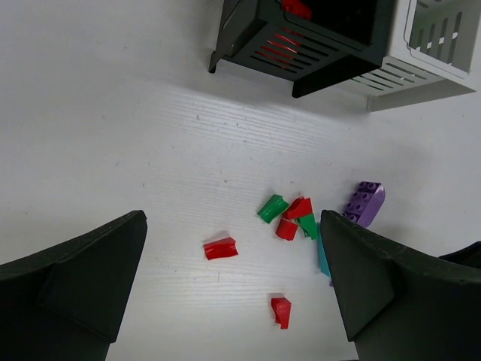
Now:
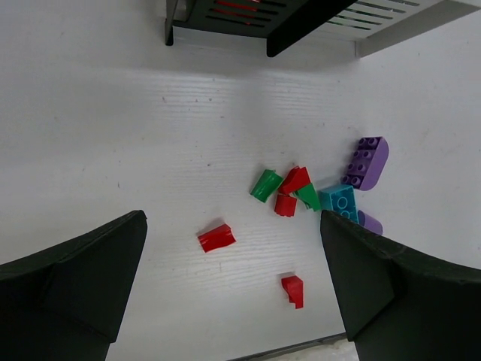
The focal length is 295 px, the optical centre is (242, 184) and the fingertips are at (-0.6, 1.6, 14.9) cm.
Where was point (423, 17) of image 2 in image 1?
[427, 89]
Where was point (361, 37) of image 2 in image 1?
[374, 95]
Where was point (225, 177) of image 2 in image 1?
[238, 195]
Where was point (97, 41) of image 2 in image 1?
[152, 58]
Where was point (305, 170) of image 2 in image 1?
[309, 201]
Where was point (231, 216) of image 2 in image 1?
[237, 231]
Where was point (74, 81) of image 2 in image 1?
[125, 87]
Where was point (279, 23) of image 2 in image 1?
[309, 72]
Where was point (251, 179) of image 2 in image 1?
[260, 201]
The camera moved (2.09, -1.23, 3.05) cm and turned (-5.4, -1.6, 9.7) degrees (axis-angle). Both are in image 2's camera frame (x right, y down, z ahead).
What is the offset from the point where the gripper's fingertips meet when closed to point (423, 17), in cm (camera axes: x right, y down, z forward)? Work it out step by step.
Match in image 1: (427, 89)
Lens distortion: small
Corrected for the turn = (427, 89) rotated by (5.4, 1.6, -9.7) degrees = (424, 22)
Shift in y = 22 - 17 = 5 px, too small to triangulate
Depth: about 24.5 cm
Right of the camera: about 15.2 cm
Down from the camera: about -14.0 cm
Offset = (right, down, depth) - fingertips = (15.2, -14.0, 24.5) - (-0.6, 1.6, 14.9) = (15.8, -15.6, 9.6) cm
Between the fingers? no
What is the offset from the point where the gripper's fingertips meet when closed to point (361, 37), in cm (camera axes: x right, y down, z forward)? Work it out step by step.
Match in image 1: (374, 95)
Lens distortion: small
Corrected for the turn = (374, 95) rotated by (5.4, 1.6, -9.7) degrees = (369, 39)
Shift in x = 369 - 361 = 8 px, too small to triangulate
Depth: about 30.8 cm
Right of the camera: about 12.6 cm
Down from the camera: about -15.5 cm
Offset = (right, down, depth) - fingertips = (12.6, -15.5, 30.8) - (-0.6, 1.6, 14.9) = (13.2, -17.1, 15.9) cm
Between the fingers? no
